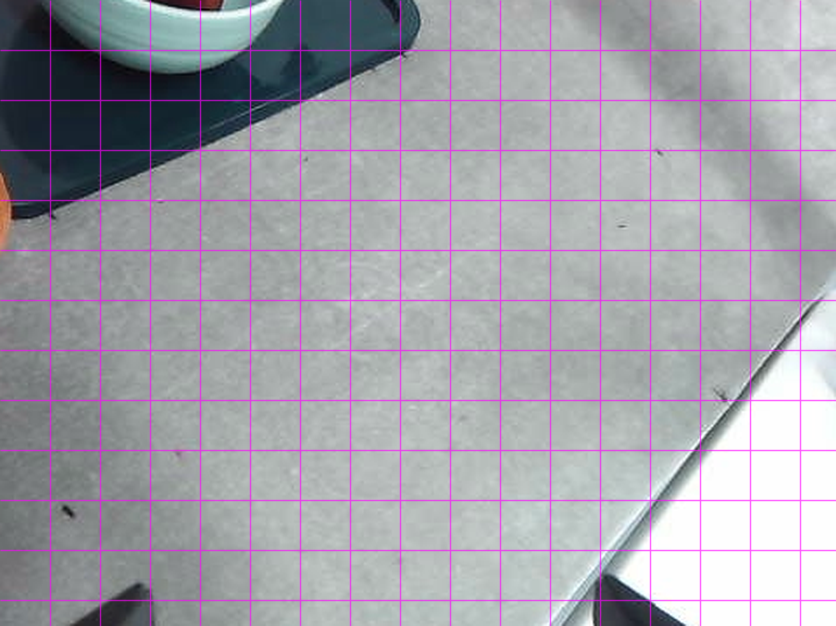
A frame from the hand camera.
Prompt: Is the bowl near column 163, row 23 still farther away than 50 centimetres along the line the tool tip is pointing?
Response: No.

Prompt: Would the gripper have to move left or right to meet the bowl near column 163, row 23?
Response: Left.

